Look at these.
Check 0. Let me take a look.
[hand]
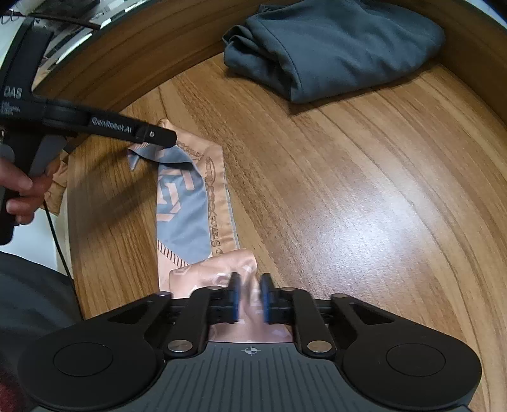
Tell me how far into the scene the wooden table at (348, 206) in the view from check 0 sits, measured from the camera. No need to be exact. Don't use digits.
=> one hundred eighty-four millimetres
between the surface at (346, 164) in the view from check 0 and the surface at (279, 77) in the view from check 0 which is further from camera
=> the surface at (279, 77) in the view from check 0
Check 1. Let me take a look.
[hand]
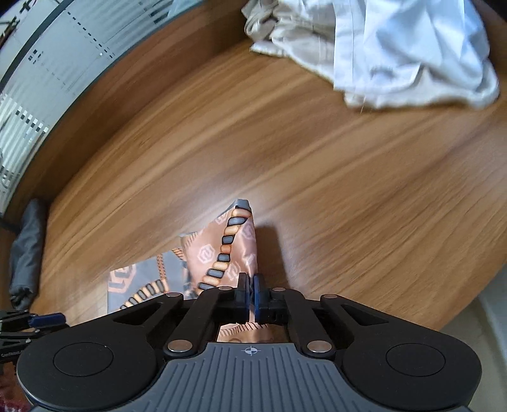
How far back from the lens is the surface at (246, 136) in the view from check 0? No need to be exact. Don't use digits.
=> two hundred twenty-nine millimetres
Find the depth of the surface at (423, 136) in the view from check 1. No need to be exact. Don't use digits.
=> one hundred eighty-five millimetres
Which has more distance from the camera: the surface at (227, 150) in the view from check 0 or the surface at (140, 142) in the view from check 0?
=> the surface at (227, 150) in the view from check 0
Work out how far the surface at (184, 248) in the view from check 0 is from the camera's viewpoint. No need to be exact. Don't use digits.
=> one hundred ninety-five millimetres
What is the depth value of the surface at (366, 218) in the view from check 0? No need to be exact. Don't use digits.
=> one hundred seventy-seven millimetres
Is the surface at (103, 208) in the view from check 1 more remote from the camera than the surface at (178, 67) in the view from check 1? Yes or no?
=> no
